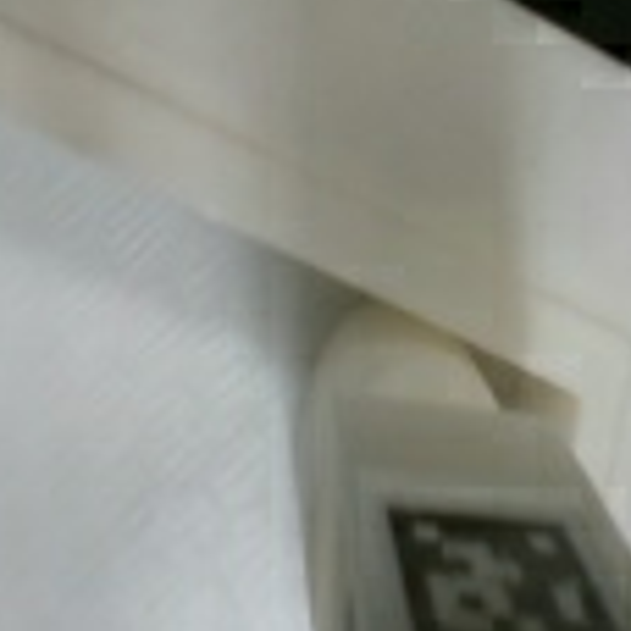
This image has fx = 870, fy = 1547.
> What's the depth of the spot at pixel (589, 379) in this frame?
12.2 cm.
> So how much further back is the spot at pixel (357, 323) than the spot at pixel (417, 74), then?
2.2 cm.
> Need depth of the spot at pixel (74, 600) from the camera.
14.8 cm.
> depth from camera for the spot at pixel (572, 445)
12.3 cm.
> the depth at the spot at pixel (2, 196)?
13.9 cm.
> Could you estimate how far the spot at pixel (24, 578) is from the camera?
14.7 cm.
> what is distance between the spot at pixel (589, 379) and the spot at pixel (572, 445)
0.6 cm.
